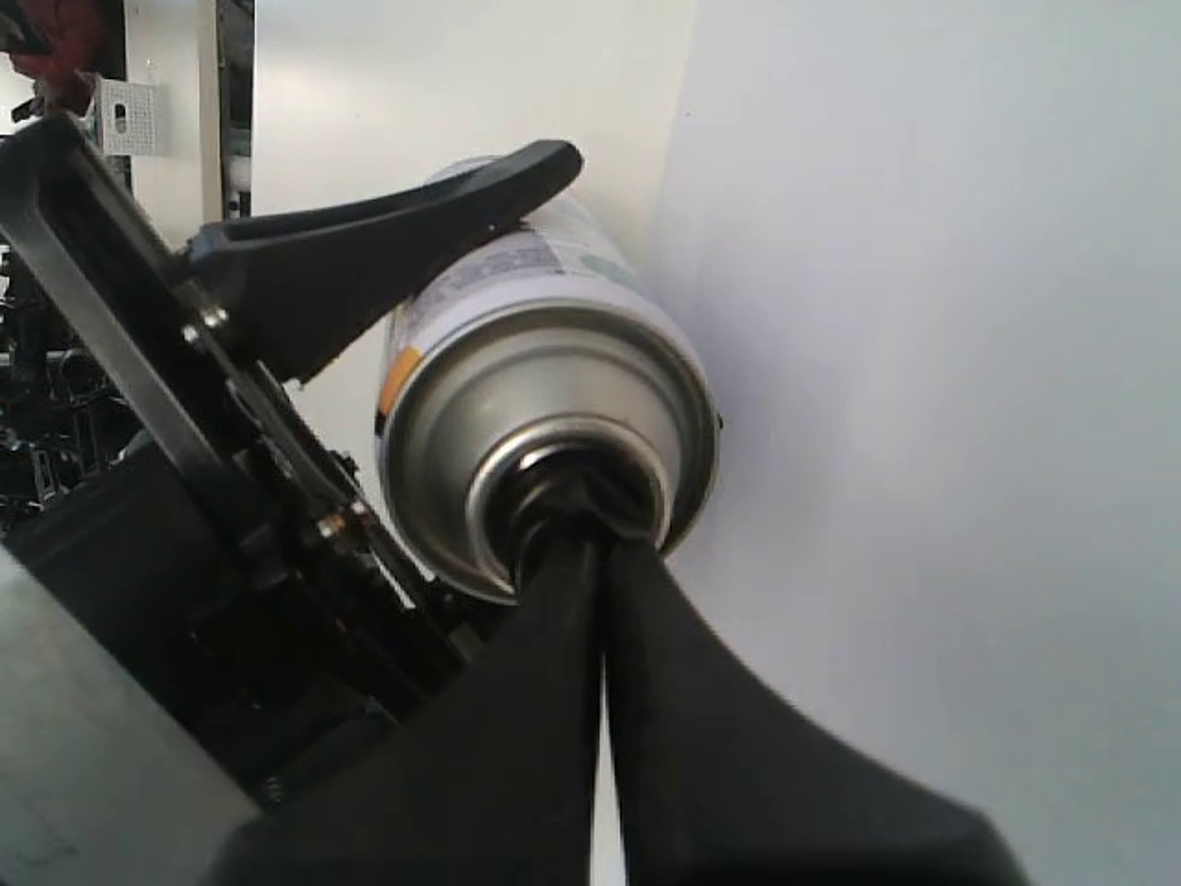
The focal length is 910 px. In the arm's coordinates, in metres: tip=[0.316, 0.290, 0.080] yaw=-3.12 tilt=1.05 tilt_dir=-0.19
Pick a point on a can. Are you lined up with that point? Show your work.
Can: pixel (534, 395)
Going straight down, the gripper lands at: (1048, 547)
Offset right in the picture: about -0.039 m
Offset up in the picture: about 0.028 m
Picture right, in the arm's axes = (cos(yaw), sin(yaw)) = (cos(-3.12), sin(-3.12)) = (-1.000, -0.022)
Picture up, in the arm's axes = (-sin(yaw), cos(yaw)) = (0.022, -1.000)
Move = offset right * picture right + offset up * picture up = -0.039 * (-1.000, -0.022) + 0.028 * (0.022, -1.000) = (0.040, -0.027) m
Target = tip + move = (0.316, 0.290) + (0.040, -0.027) = (0.356, 0.263) m
Distance to move = sqrt(0.040^2 + (-0.027)^2) = 0.048 m
Lined up (within 0.02 m)? 0.048 >= 0.02, so no
